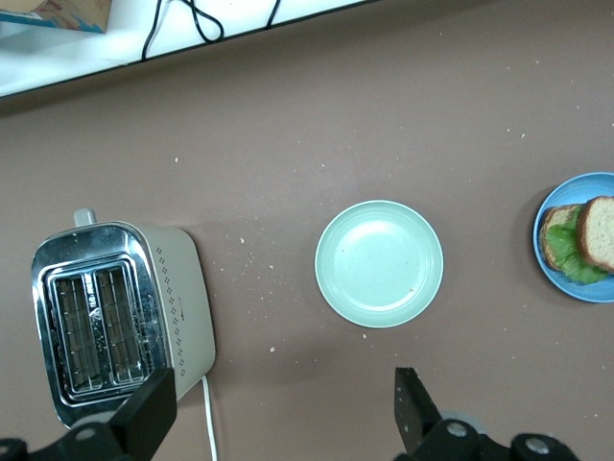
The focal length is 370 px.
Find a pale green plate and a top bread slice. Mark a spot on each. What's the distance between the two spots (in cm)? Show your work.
Pale green plate: pixel (378, 254), depth ≈ 59.4 cm
Top bread slice: pixel (596, 218), depth ≈ 52.4 cm
Difference in the image plane ≈ 30.3 cm
Depth difference = 59.4 − 52.4 = 7.0 cm
Straight-line distance = √(difference in the image plane² + depth difference²) = √(30.3² + 7.0²) = 31.1 cm
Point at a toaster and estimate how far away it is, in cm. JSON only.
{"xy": [94, 331], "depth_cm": 43.6}
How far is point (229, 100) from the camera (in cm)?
62.2
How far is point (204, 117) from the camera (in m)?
0.624
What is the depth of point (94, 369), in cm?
48.1
